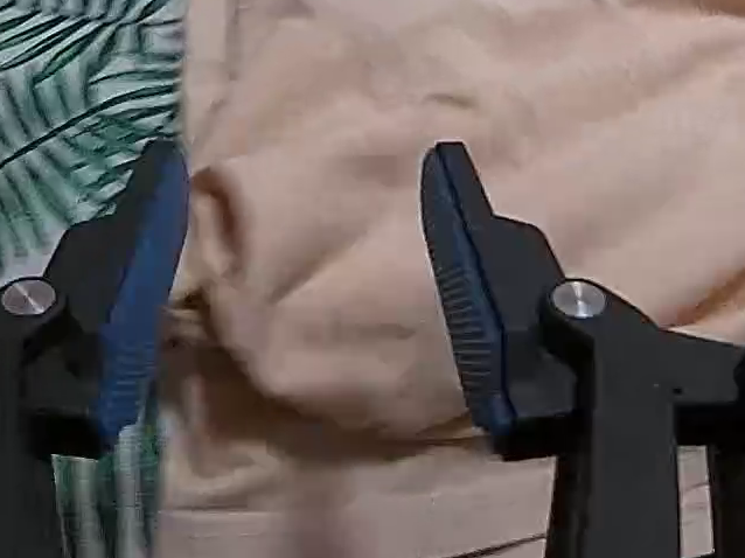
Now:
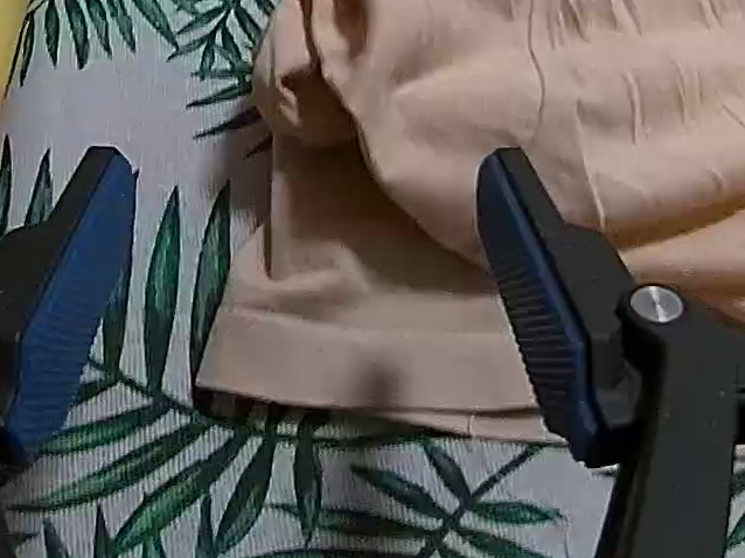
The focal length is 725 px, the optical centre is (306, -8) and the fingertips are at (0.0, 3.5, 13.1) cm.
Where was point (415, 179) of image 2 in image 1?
[309, 386]
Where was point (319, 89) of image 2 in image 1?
[210, 301]
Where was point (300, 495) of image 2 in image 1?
out of view
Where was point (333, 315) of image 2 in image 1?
[260, 504]
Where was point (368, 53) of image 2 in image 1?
[246, 272]
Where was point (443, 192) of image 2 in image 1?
[339, 389]
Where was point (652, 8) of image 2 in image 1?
[561, 126]
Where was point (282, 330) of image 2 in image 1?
[215, 525]
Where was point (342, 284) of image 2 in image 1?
[263, 477]
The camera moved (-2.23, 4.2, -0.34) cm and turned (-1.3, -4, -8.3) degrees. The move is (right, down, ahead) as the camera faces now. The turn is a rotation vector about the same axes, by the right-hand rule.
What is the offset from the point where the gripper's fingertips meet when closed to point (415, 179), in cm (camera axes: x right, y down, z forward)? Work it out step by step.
Same point in image 1: (309, 386)
Lens distortion: too large to triangulate
Estimated depth ~ 14.4 cm
Right of the camera = (x - centre x) * depth / focal length = (415 - 306) * 14.4 / 725 = 2.2 cm
Down from the camera = (y - centre y) * depth / focal length = (179 - (-8)) * 14.4 / 725 = 3.7 cm
From the fingertips = (right, down, depth) - fingertips = (2.2, 3.7, 14.4) - (0.0, 3.5, 13.1) = (2.2, 0.2, 1.3) cm
Between the fingers? maybe
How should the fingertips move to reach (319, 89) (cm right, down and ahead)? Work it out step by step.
Same point in image 1: (210, 301)
Lens distortion: too large to triangulate
Estimated depth ~ 15.8 cm
Right of the camera = (x - centre x) * depth / focal length = (319 - 306) * 15.8 / 725 = 0.3 cm
Down from the camera = (y - centre y) * depth / focal length = (89 - (-8)) * 15.8 / 725 = 2.1 cm
From the fingertips = (right, down, depth) - fingertips = (0.3, 2.1, 15.8) - (0.0, 3.5, 13.1) = (0.3, -1.4, 2.7) cm
Between the fingers? no
